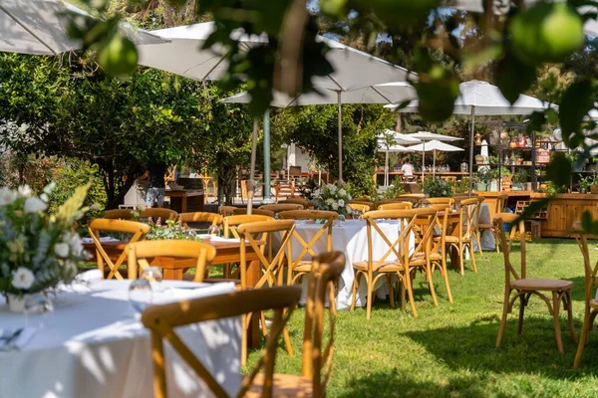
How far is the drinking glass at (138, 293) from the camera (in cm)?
273.0
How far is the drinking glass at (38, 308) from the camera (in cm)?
262.1
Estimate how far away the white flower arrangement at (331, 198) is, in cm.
755.1
